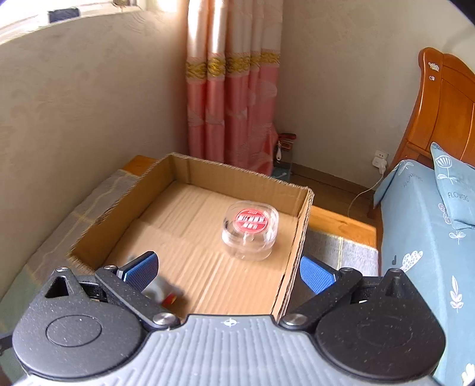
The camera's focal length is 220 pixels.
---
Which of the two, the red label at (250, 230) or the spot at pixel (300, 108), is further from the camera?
spot at pixel (300, 108)

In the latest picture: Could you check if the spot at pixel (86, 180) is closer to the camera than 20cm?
no

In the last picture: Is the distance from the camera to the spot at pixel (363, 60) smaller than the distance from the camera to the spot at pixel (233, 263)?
no

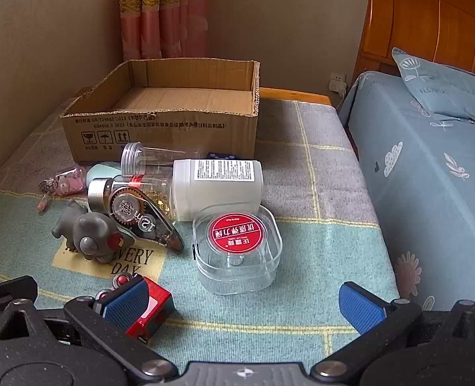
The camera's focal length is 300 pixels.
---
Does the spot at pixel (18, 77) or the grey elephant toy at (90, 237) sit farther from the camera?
spot at pixel (18, 77)

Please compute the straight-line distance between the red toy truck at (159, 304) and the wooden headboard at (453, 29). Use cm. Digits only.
160.4

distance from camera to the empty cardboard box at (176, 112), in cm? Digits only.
31.7

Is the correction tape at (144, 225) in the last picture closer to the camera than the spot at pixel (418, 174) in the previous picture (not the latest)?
yes

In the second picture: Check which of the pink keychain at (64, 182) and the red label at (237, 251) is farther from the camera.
pink keychain

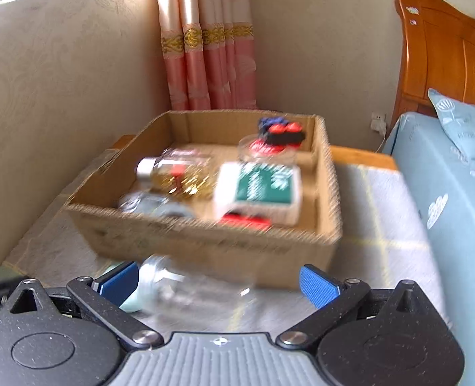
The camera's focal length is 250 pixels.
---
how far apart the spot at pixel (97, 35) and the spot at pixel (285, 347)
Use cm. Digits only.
56.9

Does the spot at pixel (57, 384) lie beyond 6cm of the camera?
no

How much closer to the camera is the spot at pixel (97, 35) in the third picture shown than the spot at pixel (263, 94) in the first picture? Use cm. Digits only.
43.1

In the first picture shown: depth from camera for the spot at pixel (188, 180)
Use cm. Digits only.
38.9

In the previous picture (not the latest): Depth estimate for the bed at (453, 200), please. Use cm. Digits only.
53.3

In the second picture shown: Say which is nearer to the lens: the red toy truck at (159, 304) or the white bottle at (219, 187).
red toy truck

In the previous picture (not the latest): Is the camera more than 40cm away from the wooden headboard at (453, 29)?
yes

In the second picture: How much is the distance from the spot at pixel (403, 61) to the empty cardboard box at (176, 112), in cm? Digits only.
114.6

